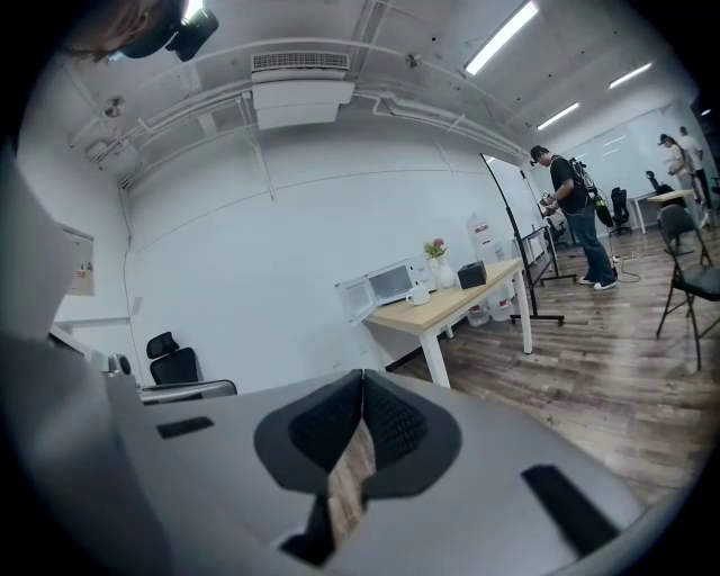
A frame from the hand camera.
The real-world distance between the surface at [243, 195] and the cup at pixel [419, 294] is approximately 1.86 meters.
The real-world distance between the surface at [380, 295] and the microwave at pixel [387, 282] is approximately 0.11 meters.
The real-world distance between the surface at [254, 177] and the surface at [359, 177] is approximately 1.17 meters.
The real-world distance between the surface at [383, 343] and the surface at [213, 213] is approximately 2.17 meters.
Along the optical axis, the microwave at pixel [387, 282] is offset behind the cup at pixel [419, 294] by 0.35 meters.
